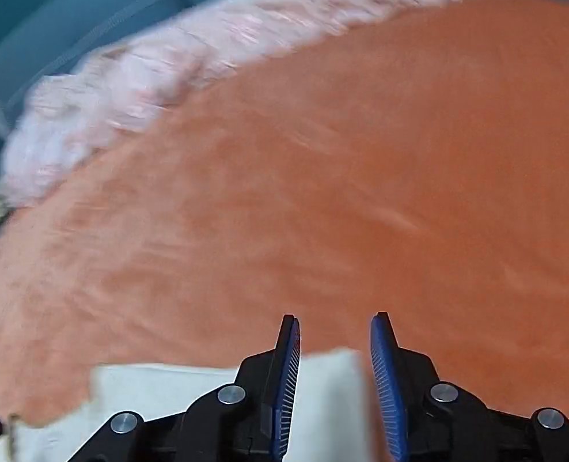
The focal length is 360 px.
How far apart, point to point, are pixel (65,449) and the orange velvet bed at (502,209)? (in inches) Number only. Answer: 14.4
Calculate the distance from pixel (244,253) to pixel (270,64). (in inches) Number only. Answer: 25.0
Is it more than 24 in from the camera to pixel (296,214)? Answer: no
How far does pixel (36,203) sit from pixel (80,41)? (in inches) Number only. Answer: 26.1
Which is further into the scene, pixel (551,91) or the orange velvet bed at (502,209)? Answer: pixel (551,91)
